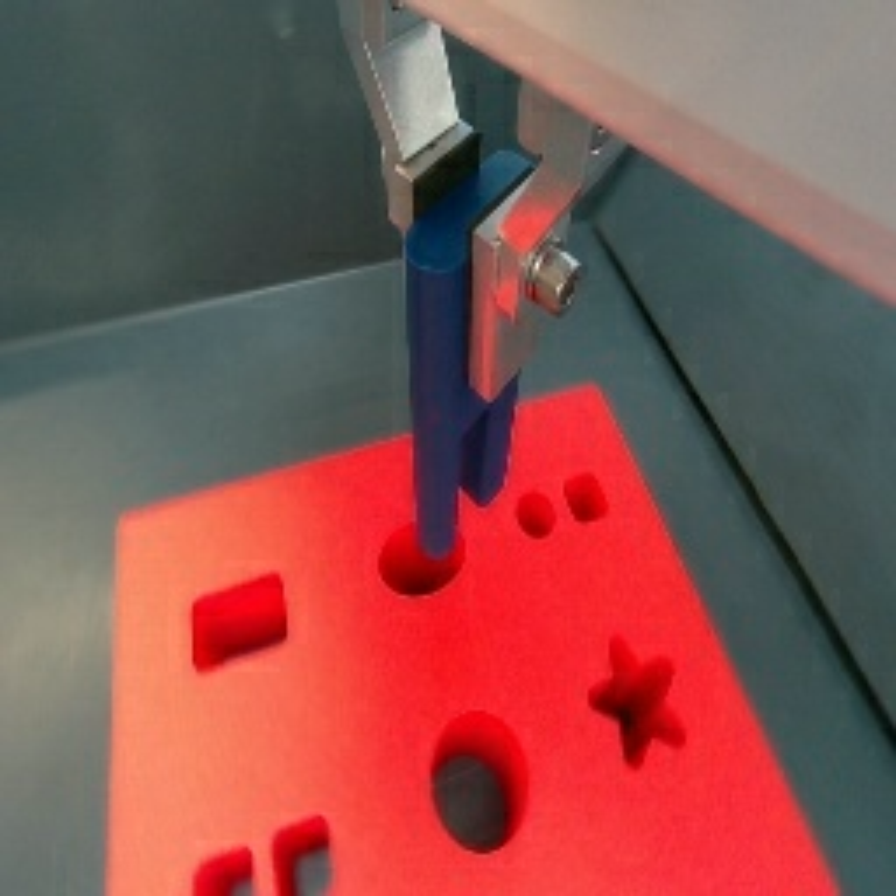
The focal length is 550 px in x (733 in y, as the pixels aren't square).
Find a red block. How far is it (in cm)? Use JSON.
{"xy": [285, 691], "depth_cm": 20.1}
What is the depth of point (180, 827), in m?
0.179
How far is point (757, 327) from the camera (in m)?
0.323
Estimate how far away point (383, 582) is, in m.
0.224
